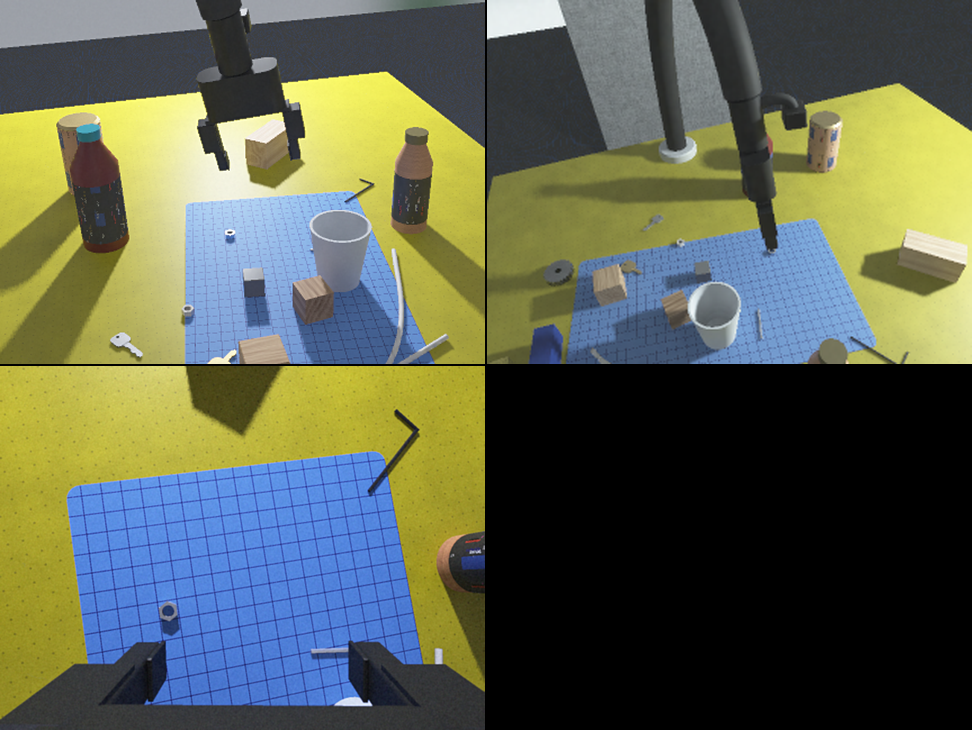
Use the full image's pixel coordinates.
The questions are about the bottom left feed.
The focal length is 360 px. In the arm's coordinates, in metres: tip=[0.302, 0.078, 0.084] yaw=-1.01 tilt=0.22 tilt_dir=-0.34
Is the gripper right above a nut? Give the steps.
Nut: pixel (163, 616)
Spot straight below the gripper: (228, 624)
Error right in the image ≈ -0.048 m
Error up in the image ≈ 0.008 m
Image right, in the arm's axes = (cos(yaw), sin(yaw)) = (cos(-1.01), sin(-1.01)) = (0.532, -0.847)
Image up, in the arm's axes = (-sin(yaw), cos(yaw)) = (0.847, 0.532)
Move = error right × image right + error up × image up = -0.048 × (0.532, -0.847) + 0.008 × (0.847, 0.532) = (-0.019, 0.045) m
New position = tip + move = (0.302, 0.078) + (-0.019, 0.045) = (0.283, 0.123) m
Distance to move = √((-0.019)² + 0.045²) = 0.049 m
Lined up (within 0.02 m)? 0.049 ≥ 0.02, so no
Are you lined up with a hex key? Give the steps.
Hex key: pixel (399, 451)
Spot straight below the gripper: (228, 624)
Error right in the image ≈ 0.148 m
Error up in the image ≈ 0.143 m
Image right, in the arm's axes = (cos(yaw), sin(yaw)) = (cos(-1.01), sin(-1.01)) = (0.532, -0.847)
Image up, in the arm's axes = (-sin(yaw), cos(yaw)) = (0.847, 0.532)
Move = error right × image right + error up × image up = 0.148 × (0.532, -0.847) + 0.143 × (0.847, 0.532) = (0.200, -0.049) m
New position = tip + move = (0.302, 0.078) + (0.200, -0.049) = (0.502, 0.029) m
Distance to move = √(0.200² + (-0.049)²) = 0.206 m
Lined up (within 0.02 m)? 0.206 ≥ 0.02, so no
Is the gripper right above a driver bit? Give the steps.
Driver bit: pixel (329, 650)
Spot straight below the gripper: (228, 624)
Error right in the image ≈ 0.081 m
Error up in the image ≈ -0.022 m
Image right, in the arm's axes = (cos(yaw), sin(yaw)) = (cos(-1.01), sin(-1.01)) = (0.532, -0.847)
Image up, in the arm's axes = (-sin(yaw), cos(yaw)) = (0.847, 0.532)
Move = error right × image right + error up × image up = 0.081 × (0.532, -0.847) + (-0.022) × (0.847, 0.532) = (0.024, -0.080) m
New position = tip + move = (0.302, 0.078) + (0.024, -0.080) = (0.326, -0.002) m
Distance to move = √(0.024² + (-0.080)²) = 0.084 m
Lined up (within 0.02 m)? 0.084 ≥ 0.02, so no
